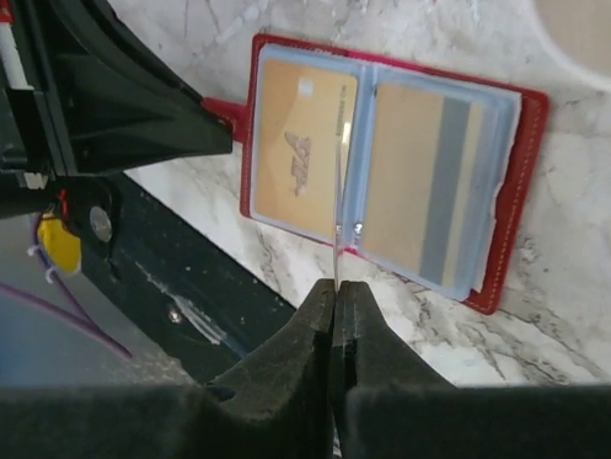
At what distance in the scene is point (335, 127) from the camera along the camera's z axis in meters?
0.262

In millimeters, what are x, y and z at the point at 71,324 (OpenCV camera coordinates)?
(-223, 91, 541)

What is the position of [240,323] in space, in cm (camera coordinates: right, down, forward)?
(-4.4, 6.5, 37.8)

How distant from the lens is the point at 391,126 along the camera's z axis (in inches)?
9.42

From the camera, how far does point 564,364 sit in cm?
22.6

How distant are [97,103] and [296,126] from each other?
9.5 cm

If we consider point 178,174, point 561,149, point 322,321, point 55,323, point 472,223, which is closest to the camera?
point 322,321

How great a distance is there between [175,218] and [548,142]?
273mm

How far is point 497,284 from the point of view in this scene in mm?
234

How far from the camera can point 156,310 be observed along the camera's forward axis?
443mm

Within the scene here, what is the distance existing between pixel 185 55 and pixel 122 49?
0.081 metres

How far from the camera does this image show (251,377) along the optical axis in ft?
0.270

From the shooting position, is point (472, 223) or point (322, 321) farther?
point (472, 223)

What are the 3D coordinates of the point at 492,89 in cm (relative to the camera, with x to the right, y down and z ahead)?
(7.6, -5.7, 20.9)

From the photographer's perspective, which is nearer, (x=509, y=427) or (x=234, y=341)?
(x=509, y=427)

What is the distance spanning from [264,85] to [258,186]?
0.183 ft

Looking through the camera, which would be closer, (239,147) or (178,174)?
(239,147)

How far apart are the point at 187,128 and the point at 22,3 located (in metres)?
0.090

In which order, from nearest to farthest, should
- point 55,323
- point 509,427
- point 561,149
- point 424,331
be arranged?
point 509,427, point 561,149, point 424,331, point 55,323

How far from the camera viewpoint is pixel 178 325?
1.400ft

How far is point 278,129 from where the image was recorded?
0.283m

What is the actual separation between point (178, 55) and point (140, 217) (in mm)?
138

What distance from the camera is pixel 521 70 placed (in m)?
0.205
